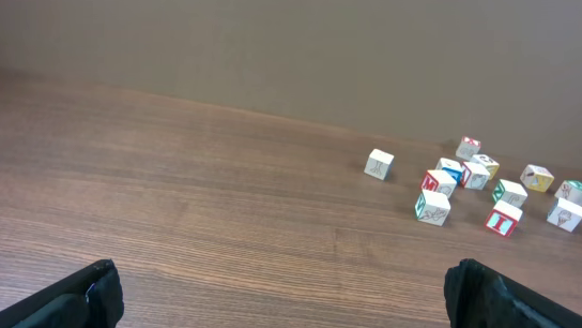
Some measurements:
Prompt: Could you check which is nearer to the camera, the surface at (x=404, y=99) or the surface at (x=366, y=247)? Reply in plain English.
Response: Looks like the surface at (x=366, y=247).

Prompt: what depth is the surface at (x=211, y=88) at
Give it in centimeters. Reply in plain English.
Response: Its depth is about 60.6 cm.

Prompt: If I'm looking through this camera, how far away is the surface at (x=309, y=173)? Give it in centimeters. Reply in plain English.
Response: Approximately 47.7 cm.

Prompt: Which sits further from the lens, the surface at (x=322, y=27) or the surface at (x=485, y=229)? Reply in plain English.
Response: The surface at (x=322, y=27).

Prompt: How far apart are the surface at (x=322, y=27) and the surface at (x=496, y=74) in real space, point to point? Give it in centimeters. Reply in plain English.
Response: Close to 30.8 cm.

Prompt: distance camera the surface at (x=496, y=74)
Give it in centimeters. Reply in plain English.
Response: Estimated at 58.3 cm.

